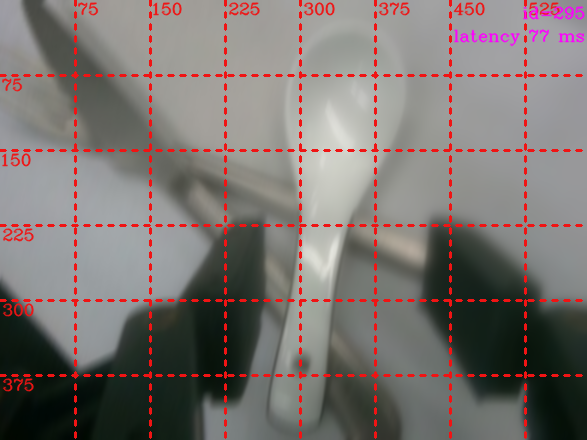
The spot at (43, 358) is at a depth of 0.147 metres.
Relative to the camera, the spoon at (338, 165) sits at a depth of 0.146 metres.
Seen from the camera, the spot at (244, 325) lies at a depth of 0.078 metres.
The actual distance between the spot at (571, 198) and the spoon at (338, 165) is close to 0.083 metres.
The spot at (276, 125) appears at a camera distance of 0.159 metres.
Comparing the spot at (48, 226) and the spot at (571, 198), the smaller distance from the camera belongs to the spot at (571, 198).
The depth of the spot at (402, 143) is 0.150 metres.
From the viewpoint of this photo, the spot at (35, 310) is 0.151 metres away.
